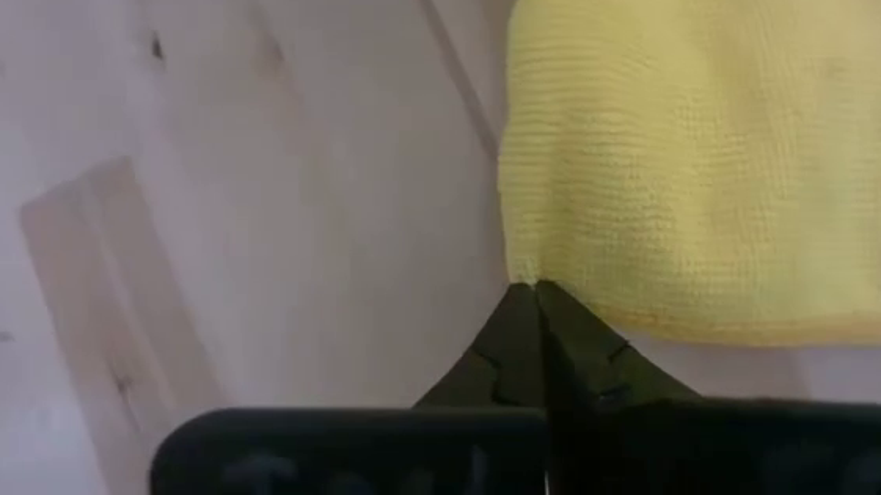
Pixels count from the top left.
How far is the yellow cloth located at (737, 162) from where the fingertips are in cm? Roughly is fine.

approx. 5 cm

